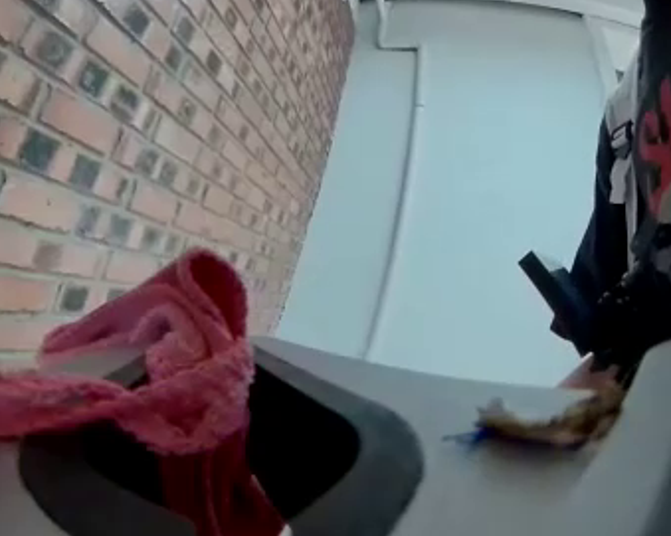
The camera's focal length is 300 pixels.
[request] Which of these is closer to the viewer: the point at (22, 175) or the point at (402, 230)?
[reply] point at (22, 175)
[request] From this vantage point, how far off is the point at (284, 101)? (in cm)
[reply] 80
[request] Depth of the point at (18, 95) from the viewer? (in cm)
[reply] 16
